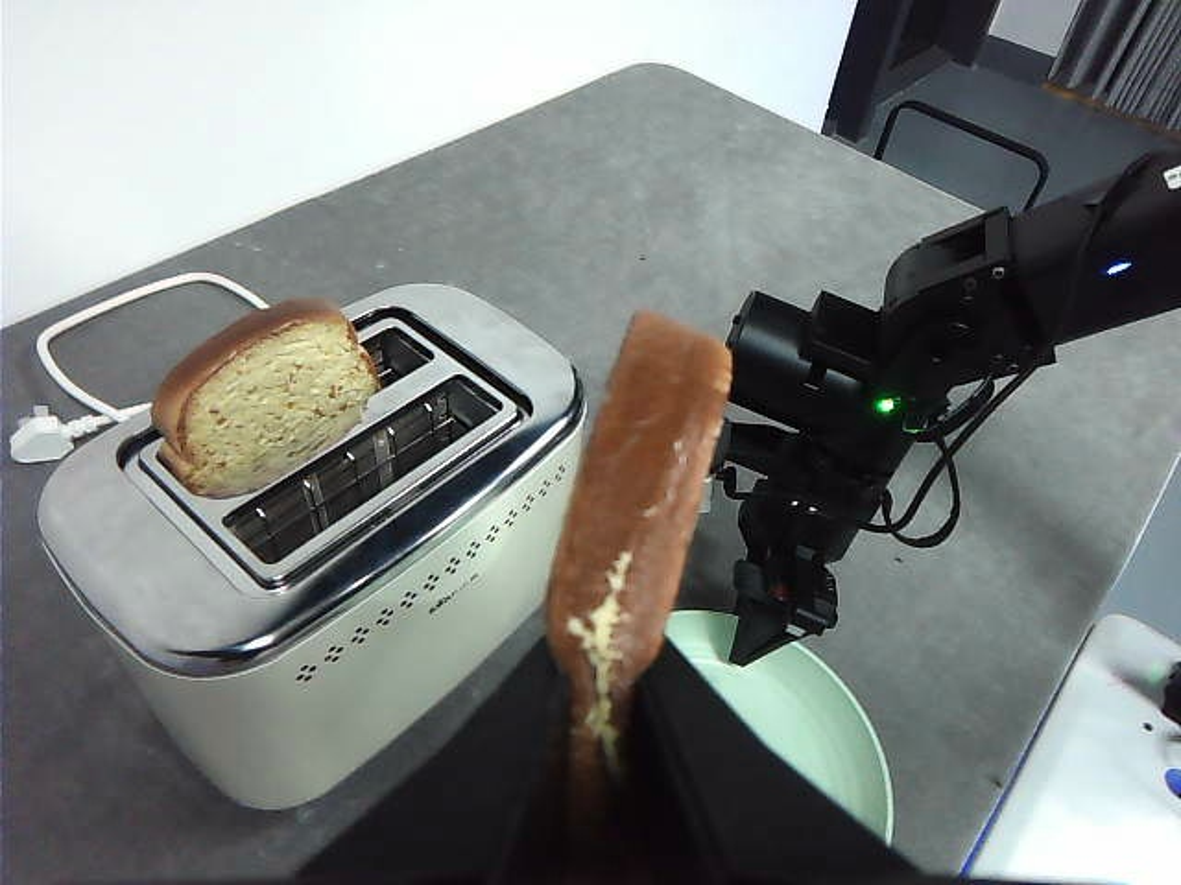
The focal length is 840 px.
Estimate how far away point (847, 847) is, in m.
0.069
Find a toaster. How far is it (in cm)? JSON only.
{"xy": [312, 609], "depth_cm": 34.8}
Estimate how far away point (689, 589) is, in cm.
59.1
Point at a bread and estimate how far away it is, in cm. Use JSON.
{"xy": [635, 519], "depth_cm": 9.6}
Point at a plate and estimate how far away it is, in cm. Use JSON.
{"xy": [822, 712], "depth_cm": 52.5}
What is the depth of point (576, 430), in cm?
44.4
